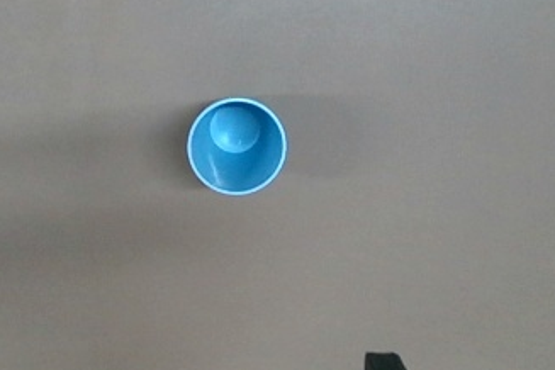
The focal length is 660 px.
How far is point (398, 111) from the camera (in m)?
0.623
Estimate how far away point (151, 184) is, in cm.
64.1
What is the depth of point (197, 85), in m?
0.625
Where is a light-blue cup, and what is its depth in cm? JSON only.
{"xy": [235, 140], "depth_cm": 61.9}
